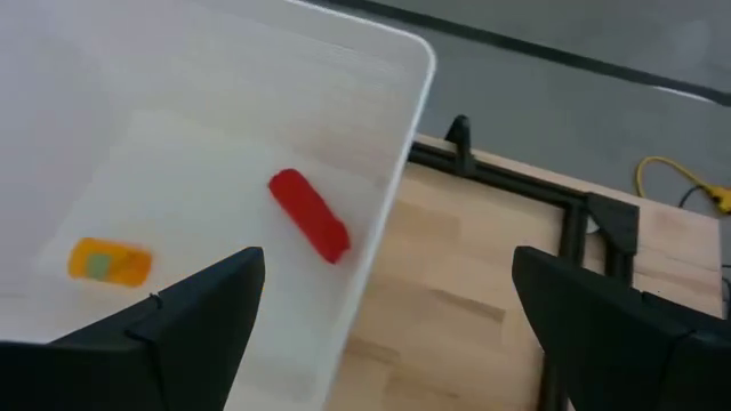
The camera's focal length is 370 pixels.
[request] Between the tube at (308, 215) and point (47, 363), how far is it (metres)? No need to be exact.
[reply] approximately 0.36 meters
[request] Measure how much further back the tube at (308, 215) is relative to point (47, 363). Report lengths in metres. No need to be exact.
[reply] approximately 0.35 meters
[request] What is the Euclidean distance between point (430, 183) and point (671, 231) (metres)? No need to be exact.
[reply] approximately 0.29 meters
[request] Give an estimate of the distance between point (390, 219) and point (586, 220). Report lengths in metres. No need to be exact.
[reply] approximately 0.22 meters
